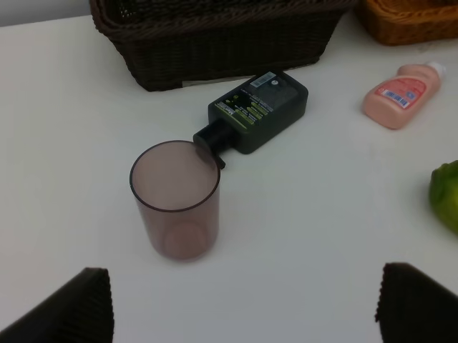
**Question:** From the camera's perspective, is 'to the left of the green oval fruit at (x=444, y=179)' a wrong description of where the mauve cup is?
**Answer:** no

**Question:** A vertical line sweeps across the photo from left to right. Which does it reach last, the green oval fruit at (x=444, y=179) or the mauve cup?
**Answer:** the green oval fruit

